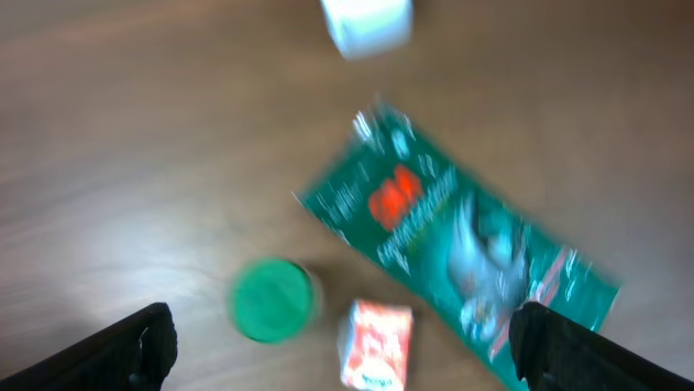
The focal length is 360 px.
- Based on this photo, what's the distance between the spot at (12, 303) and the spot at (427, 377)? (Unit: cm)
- Roughly 44.0 cm.
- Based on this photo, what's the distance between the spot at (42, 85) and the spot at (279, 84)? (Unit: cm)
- Roughly 30.6 cm.
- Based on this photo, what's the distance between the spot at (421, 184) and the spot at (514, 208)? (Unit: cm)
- Roughly 9.0 cm.
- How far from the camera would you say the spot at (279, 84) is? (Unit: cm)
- About 41.0 cm from the camera.
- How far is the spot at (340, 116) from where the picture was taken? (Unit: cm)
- Looks like 39.4 cm.
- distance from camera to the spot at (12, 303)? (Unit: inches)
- It's about 15.1 in away.
